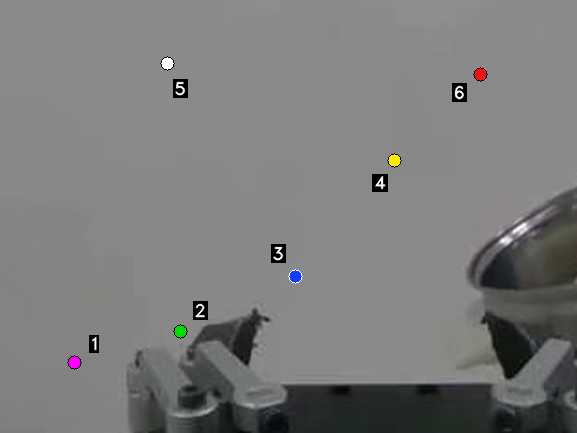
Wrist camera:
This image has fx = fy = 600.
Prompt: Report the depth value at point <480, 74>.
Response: 66.3cm

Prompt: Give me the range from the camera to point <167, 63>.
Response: 64.3cm

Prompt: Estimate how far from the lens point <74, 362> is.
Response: 66.2cm

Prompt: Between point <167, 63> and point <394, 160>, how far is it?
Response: 26.6cm

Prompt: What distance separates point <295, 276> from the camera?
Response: 66.7cm

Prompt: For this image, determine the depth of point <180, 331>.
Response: 66.5cm

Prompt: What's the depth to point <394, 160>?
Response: 66.3cm

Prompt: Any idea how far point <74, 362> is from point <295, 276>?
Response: 24.9cm

